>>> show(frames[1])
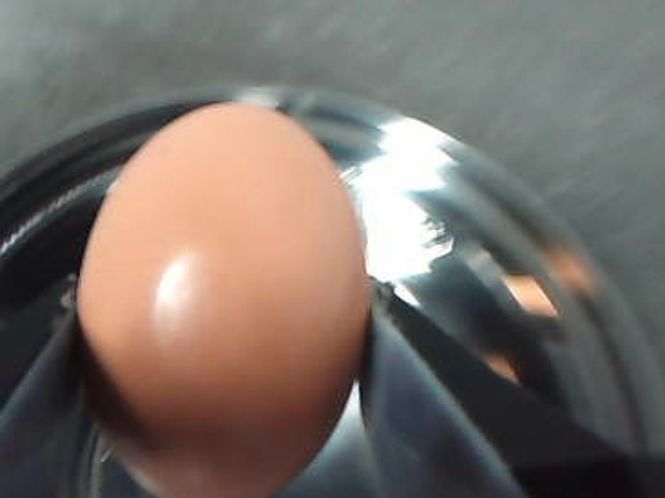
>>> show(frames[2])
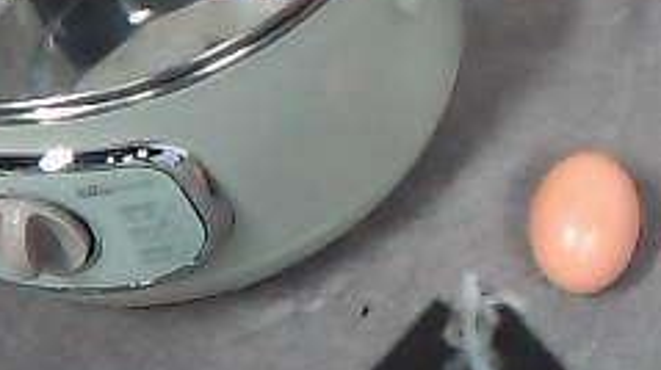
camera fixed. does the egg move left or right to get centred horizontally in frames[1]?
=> Right.
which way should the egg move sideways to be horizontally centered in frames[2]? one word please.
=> Left.
